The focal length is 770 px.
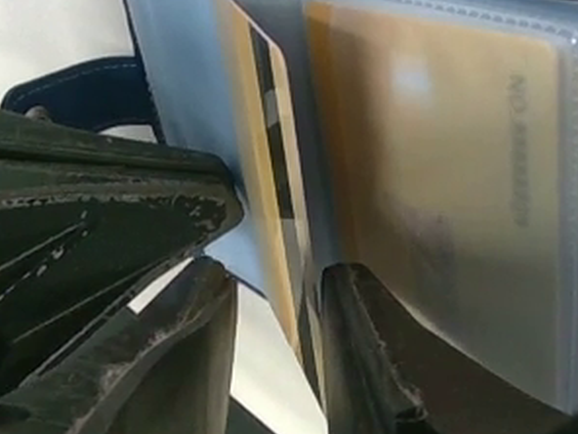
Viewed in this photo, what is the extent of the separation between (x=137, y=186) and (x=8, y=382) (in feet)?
0.189

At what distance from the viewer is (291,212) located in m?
0.163

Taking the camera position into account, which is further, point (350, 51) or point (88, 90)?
point (88, 90)

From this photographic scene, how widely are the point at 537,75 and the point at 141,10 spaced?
0.111 meters

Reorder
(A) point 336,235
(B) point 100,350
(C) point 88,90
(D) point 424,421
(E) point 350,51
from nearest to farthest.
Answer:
(D) point 424,421 → (B) point 100,350 → (E) point 350,51 → (A) point 336,235 → (C) point 88,90

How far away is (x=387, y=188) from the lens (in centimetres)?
14.5

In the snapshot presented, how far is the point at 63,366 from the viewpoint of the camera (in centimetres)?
8.8

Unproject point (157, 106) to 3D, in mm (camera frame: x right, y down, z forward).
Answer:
(-35, -30, 205)

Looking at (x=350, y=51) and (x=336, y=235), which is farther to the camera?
(x=336, y=235)

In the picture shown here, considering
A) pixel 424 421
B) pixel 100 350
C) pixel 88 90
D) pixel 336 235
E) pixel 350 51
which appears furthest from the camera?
pixel 88 90

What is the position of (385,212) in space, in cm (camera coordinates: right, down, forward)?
(1.9, -0.1, 14.8)

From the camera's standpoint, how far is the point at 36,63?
0.283 m

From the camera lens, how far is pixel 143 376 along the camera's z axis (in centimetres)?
8.6

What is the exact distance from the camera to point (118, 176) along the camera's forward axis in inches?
6.85

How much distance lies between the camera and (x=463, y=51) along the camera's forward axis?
0.117 m

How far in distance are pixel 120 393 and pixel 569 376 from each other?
8.5 cm

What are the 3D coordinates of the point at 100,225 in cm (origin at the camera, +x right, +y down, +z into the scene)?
(-4.4, 0.2, 17.8)

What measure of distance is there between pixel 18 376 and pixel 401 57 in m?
0.122

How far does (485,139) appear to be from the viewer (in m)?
0.122

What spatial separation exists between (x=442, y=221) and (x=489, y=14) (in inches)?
1.58

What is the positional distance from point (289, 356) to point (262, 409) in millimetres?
43

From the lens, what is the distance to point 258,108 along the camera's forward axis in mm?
160
